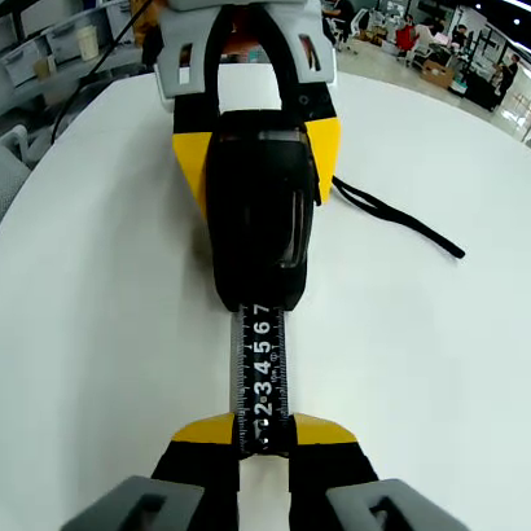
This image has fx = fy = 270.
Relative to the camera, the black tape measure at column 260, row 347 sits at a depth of 12.7cm.
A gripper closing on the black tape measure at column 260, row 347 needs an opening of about 2.3cm.
